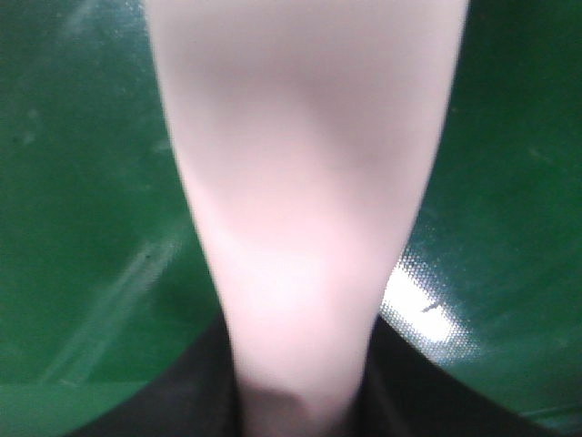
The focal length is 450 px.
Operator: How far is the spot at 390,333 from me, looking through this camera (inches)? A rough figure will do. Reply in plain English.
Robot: The spot at 390,333 is at a depth of 4 inches.
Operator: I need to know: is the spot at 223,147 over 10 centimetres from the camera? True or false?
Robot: false
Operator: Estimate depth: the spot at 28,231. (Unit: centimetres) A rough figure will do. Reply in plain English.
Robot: From the viewpoint of this photo, the spot at 28,231 is 14 centimetres away.
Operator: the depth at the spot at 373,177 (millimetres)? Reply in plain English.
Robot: The camera sees the spot at 373,177 at a depth of 71 millimetres.
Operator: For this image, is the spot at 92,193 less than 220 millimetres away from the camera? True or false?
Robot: true
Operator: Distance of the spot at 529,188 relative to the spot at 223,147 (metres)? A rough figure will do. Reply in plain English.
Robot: distance from the spot at 223,147 to the spot at 529,188 is roughly 0.09 metres
